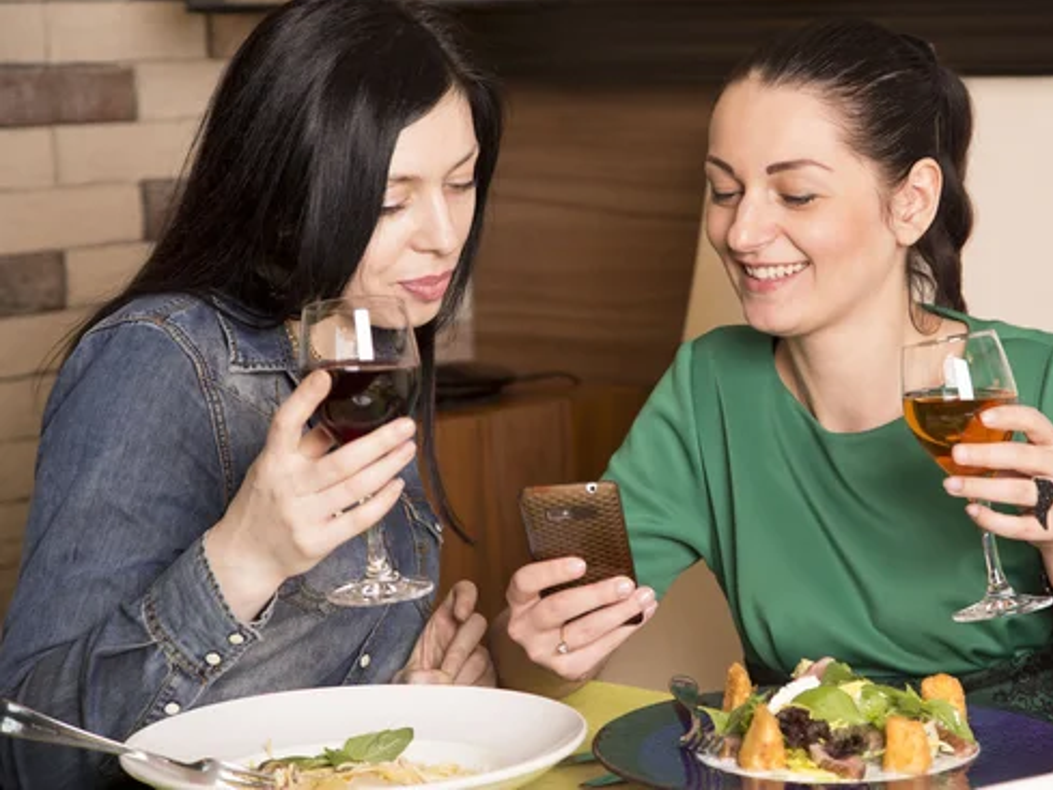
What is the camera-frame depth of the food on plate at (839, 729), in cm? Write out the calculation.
Edge pixels: (714, 718), (973, 732)
True size across the line of sight ≈ 16.0 cm
Size in pixels = sqrt((973 - 714)^2 + (732 - 718)^2) = 259 px
Focal length ≈ 2760 px
Depth = focal length * true size / size in pixels = 2760 * 16.0 / 259 = 170.5 cm
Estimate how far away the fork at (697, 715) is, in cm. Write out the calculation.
Edge pixels: (685, 676), (700, 754)
True size across the line of sight ≈ 5.1 cm
Size in pixels = sqrt((700 - 685)^2 + (754 - 676)^2) = 79 px
Depth = focal length * true size / size in pixels = 2760 * 5.1 / 79 = 178.2 cm
